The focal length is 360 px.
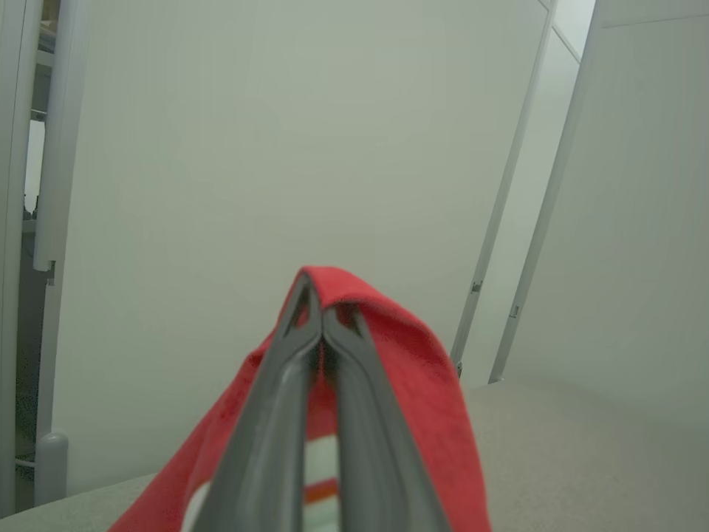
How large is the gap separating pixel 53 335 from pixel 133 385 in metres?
0.143

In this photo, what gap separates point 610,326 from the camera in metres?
0.938

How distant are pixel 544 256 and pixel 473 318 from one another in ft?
1.023

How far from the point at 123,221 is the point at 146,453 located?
0.405m

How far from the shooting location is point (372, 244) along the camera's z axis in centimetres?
80.9

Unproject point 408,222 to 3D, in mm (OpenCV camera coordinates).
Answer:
(124, -105, 868)

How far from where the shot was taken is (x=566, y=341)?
40.58 inches

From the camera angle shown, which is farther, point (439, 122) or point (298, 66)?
point (439, 122)

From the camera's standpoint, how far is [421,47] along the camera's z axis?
2.388ft

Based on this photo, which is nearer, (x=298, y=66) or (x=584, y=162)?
(x=298, y=66)

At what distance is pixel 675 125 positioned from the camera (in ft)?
2.691

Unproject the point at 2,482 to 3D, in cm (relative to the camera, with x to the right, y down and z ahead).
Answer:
(-48.5, 30.0, 43.9)

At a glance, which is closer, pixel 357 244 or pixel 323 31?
pixel 323 31

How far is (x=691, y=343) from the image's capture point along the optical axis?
81.0 cm

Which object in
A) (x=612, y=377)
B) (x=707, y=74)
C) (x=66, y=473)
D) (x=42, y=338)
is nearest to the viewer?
(x=42, y=338)

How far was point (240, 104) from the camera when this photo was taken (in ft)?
1.708

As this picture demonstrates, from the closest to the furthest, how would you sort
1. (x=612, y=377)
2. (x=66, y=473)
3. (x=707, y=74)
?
1. (x=66, y=473)
2. (x=707, y=74)
3. (x=612, y=377)

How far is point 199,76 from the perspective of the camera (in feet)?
1.546

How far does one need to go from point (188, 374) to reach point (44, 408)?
202mm

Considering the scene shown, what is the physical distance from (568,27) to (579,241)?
0.585 m

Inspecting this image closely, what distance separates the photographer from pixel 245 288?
0.623 meters

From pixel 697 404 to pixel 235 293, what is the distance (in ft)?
3.258

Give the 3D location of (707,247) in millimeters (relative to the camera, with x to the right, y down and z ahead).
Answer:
(743, -40, 788)
